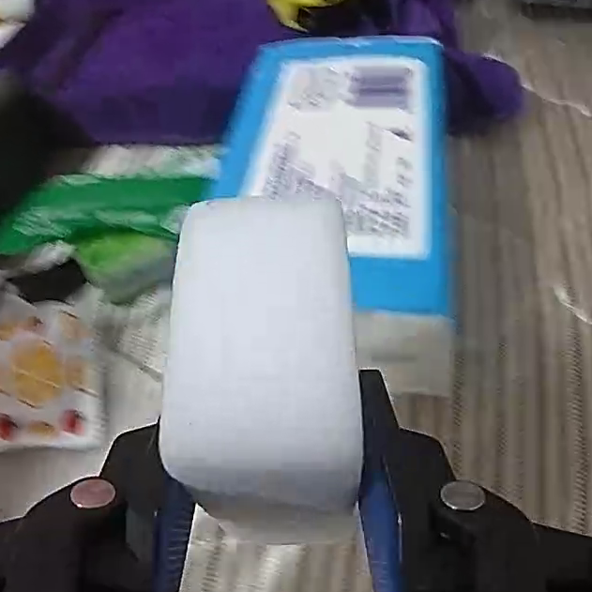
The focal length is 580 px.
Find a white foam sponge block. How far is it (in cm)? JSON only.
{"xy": [258, 432], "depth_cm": 8.5}
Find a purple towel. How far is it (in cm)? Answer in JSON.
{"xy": [144, 55], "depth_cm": 40.9}
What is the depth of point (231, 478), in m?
0.085
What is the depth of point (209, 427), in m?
0.086
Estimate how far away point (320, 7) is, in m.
0.354
